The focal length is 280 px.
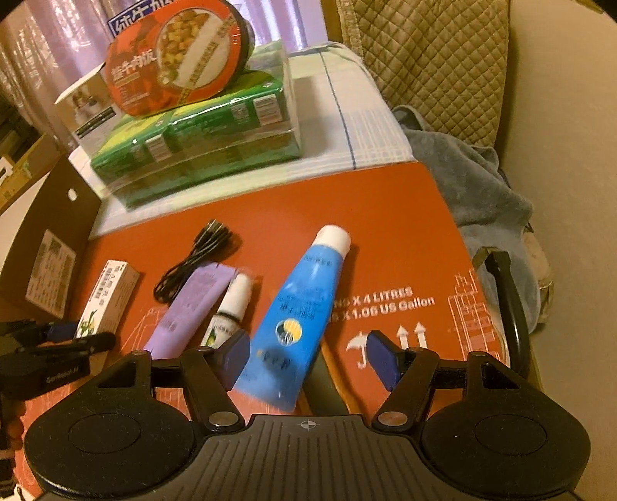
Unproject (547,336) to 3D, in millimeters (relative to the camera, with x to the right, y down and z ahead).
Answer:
(724, 210, 630)

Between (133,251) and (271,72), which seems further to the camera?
(133,251)

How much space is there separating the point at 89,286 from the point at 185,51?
12.12 inches

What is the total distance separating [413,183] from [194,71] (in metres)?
0.264

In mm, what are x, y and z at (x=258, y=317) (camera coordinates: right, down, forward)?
(-39, 41, 229)

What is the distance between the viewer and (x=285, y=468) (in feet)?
0.143

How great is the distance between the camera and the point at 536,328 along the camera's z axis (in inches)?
26.95

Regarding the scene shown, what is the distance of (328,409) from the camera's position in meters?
0.163

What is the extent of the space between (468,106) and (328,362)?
72.2 cm

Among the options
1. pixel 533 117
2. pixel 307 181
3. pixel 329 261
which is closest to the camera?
pixel 329 261

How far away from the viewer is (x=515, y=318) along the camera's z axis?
0.202 m

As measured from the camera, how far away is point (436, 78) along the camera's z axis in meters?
0.520

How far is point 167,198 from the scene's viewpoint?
1.118 ft

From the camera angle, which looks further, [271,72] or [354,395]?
[271,72]

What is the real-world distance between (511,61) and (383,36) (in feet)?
1.288

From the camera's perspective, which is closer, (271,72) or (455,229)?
(455,229)

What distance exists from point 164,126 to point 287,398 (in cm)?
29.4

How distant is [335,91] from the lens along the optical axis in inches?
15.95

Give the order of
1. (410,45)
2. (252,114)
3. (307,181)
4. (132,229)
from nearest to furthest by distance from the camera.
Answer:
(252,114) < (307,181) < (132,229) < (410,45)

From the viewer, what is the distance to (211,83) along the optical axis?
0.252 m

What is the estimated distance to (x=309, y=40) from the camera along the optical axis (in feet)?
3.474

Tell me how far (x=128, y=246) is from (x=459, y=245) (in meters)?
0.371

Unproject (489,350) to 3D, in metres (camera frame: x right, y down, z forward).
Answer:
(0.133, 0.061, 0.174)
